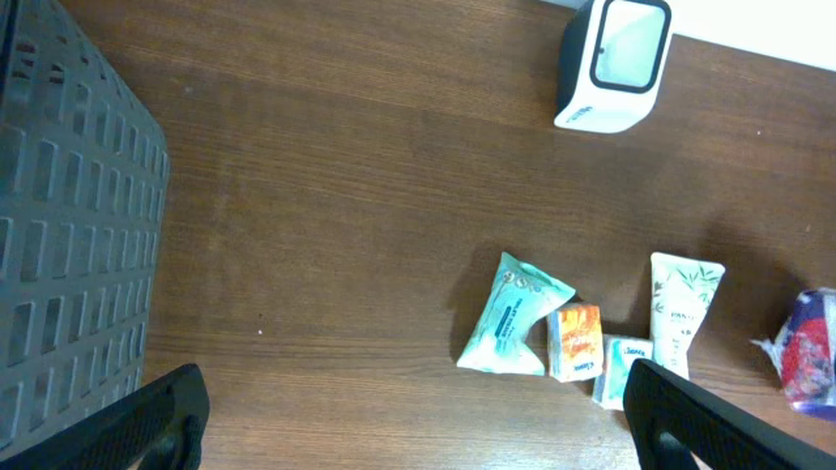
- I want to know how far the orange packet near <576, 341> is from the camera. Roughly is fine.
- Approximately 44 centimeters.
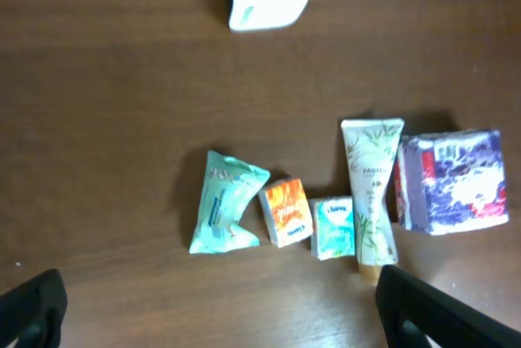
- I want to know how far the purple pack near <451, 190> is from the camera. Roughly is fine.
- Approximately 39 centimeters.
